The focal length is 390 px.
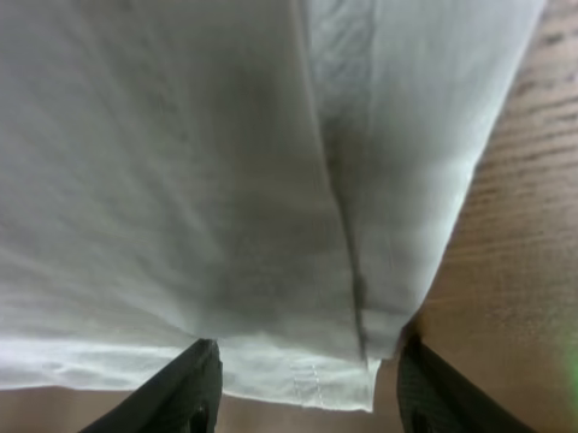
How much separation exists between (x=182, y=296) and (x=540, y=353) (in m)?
0.083

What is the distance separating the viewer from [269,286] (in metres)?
0.075

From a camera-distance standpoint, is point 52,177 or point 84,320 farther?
point 84,320

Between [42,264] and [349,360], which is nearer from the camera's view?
[42,264]

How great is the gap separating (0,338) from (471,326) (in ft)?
0.395

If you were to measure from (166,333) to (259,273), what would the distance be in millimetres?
40

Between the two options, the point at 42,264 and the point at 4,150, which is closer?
the point at 4,150

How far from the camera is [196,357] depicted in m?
0.081

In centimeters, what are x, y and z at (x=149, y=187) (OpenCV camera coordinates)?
(-2.1, -0.4, 5.9)

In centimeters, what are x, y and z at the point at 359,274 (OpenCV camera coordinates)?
(1.3, 1.0, 6.9)

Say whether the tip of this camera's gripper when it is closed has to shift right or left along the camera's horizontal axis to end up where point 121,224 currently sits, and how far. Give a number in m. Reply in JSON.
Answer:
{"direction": "left", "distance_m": 0.033}

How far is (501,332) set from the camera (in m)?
0.082

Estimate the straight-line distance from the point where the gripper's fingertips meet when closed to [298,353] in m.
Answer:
0.003

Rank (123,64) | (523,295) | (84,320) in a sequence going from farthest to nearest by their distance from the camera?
(84,320), (523,295), (123,64)

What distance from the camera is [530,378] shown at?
10.2cm

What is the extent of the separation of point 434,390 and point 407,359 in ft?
0.053

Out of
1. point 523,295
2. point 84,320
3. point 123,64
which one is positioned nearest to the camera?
point 123,64

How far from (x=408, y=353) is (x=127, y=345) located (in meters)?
0.073

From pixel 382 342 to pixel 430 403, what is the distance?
0.065ft

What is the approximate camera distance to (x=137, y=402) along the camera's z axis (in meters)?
0.063

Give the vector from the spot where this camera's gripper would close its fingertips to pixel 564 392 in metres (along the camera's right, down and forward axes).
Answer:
(0.075, 0.016, 0.013)

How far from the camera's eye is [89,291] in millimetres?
85

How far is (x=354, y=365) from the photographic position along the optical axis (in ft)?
0.330

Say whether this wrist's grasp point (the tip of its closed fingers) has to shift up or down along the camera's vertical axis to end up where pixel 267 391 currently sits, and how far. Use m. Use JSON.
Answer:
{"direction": "down", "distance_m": 0.022}

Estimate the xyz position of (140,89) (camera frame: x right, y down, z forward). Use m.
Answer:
(-0.017, -0.015, 0.046)

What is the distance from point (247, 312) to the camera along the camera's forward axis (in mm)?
84

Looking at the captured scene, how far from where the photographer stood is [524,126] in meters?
0.043
